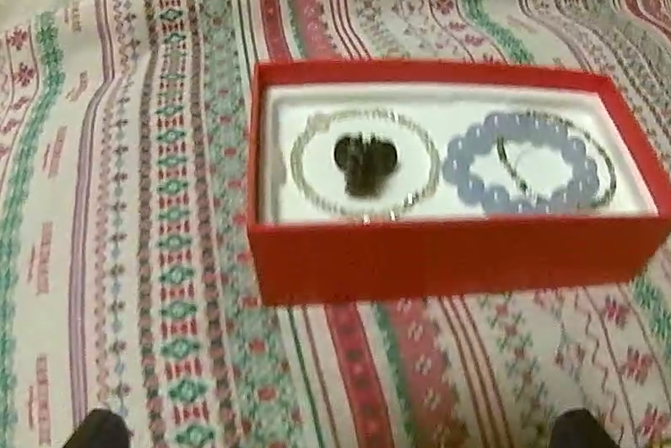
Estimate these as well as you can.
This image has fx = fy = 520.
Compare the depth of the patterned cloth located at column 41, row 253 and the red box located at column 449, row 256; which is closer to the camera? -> the red box
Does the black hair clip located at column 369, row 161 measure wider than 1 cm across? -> yes
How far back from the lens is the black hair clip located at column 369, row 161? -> approx. 20.1 cm
